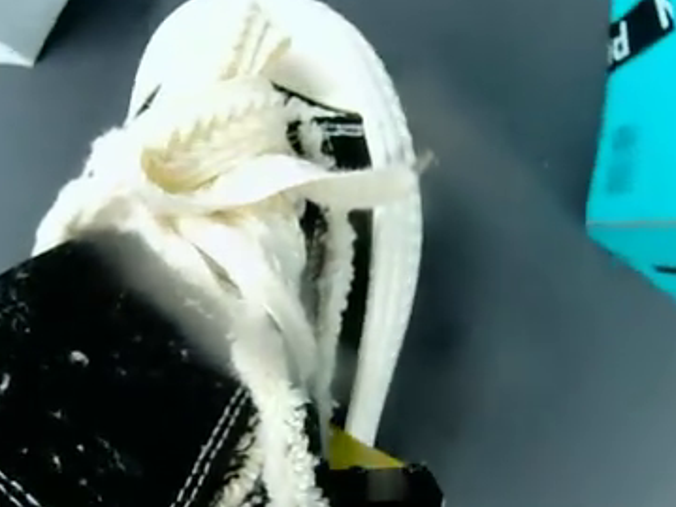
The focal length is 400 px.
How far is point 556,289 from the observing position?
222 mm

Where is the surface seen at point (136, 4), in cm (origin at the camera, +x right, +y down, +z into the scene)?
(-12.6, -16.5, 19.8)

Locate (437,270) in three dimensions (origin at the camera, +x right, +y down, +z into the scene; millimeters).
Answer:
(55, 9, 215)

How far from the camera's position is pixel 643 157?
0.174 m

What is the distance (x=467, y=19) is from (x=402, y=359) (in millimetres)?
215

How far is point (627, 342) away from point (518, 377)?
0.330ft

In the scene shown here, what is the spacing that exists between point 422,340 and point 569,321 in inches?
4.04

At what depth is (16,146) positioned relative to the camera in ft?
0.631

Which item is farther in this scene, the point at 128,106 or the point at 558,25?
the point at 558,25

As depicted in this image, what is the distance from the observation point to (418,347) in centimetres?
21.5

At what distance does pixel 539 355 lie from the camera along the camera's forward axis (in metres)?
0.221

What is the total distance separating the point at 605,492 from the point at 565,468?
70 mm

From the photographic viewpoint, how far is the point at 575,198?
0.223 m

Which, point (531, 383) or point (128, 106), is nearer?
point (128, 106)

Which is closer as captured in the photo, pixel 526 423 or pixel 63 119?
pixel 63 119

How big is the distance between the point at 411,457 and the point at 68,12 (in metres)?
0.373

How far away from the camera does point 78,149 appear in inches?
7.76

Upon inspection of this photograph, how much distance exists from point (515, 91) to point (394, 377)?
0.189 meters

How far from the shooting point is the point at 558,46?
222 mm

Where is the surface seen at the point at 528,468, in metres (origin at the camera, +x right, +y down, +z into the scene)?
(0.134, 0.143, 0.223)

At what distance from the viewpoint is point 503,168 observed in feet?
0.716
